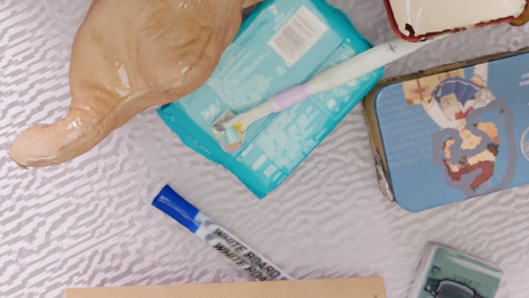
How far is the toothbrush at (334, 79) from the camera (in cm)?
56.0
